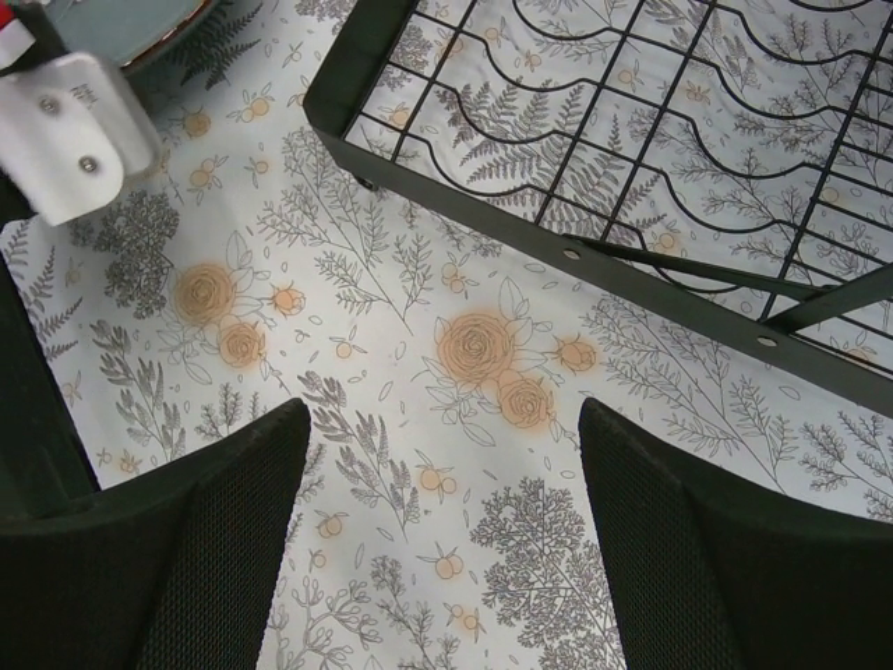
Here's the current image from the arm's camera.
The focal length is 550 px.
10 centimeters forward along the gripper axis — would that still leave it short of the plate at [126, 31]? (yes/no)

yes

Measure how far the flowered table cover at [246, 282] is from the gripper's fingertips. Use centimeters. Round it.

23 centimeters

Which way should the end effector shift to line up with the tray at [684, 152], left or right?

right

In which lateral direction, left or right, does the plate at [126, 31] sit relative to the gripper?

left

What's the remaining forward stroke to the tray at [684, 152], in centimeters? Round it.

21 centimeters

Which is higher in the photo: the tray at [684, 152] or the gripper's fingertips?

the tray at [684, 152]

